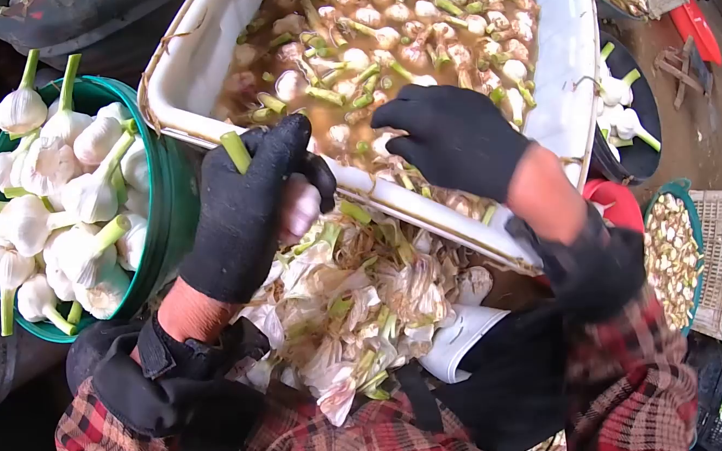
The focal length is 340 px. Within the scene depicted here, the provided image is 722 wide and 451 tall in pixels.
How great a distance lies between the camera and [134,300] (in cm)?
26.1

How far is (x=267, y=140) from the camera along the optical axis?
6.98 inches

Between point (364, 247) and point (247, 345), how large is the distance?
0.235m

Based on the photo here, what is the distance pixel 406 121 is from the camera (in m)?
0.236

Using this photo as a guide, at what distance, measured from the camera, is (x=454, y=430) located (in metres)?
0.338

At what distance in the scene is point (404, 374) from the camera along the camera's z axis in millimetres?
437

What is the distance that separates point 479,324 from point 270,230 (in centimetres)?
38.3

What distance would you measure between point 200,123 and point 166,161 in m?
0.053

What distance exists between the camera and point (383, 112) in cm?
25.7

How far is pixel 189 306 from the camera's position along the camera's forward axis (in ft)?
0.569

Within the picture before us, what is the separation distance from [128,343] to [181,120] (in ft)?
0.672

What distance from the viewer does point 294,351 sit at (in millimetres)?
366

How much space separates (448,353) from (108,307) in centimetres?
44.5

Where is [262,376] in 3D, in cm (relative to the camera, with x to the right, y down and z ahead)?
(-14.1, 21.7, 43.1)

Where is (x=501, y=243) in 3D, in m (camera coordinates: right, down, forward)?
(0.147, 0.016, 0.329)

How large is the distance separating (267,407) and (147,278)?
0.644ft

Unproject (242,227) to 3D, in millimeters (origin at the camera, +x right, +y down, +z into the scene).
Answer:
(-61, 0, 167)

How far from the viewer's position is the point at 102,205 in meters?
0.231
